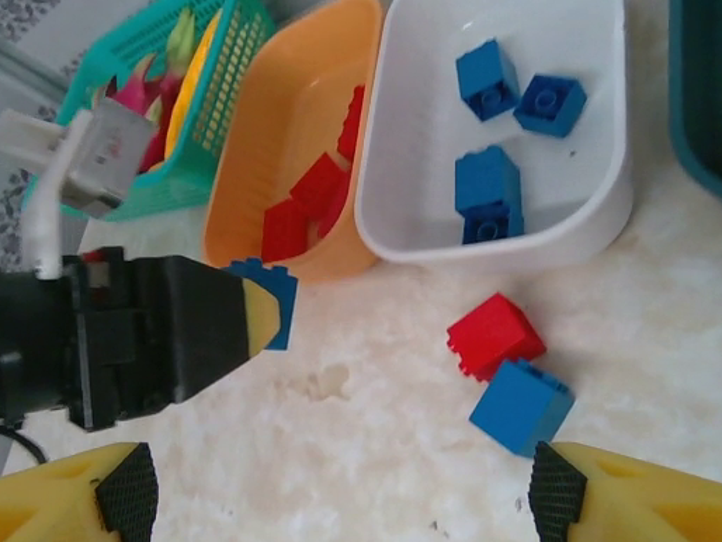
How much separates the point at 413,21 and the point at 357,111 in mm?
82

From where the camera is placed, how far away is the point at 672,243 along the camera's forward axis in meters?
0.30

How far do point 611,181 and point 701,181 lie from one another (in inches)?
1.42

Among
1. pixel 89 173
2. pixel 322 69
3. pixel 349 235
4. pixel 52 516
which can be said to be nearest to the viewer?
pixel 52 516

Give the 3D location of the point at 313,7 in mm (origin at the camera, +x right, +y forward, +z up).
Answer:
(-53, 615, 298)

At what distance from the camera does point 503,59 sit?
0.38 meters

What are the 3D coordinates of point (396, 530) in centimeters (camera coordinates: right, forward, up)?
(2.1, 33.3, -15.5)

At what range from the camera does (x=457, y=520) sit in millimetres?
314

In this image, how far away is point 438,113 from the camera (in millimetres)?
424

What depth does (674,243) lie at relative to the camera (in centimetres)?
29.6

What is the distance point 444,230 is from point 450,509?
177mm

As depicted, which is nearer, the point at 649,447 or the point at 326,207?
the point at 649,447

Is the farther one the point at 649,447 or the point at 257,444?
the point at 257,444

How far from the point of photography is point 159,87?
0.62 m

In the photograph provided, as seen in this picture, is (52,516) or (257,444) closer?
(52,516)

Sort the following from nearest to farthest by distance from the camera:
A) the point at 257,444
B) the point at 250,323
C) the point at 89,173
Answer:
the point at 89,173 < the point at 250,323 < the point at 257,444

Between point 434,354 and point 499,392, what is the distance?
0.240ft

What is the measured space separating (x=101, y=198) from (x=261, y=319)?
0.09 metres

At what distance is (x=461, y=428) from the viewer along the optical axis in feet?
1.09

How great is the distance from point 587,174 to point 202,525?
38.0 cm

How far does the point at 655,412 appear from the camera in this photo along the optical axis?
0.27 metres

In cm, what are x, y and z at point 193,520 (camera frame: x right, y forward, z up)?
(-13.5, 44.0, -20.0)

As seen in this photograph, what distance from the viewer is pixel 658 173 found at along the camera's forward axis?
31.5 cm
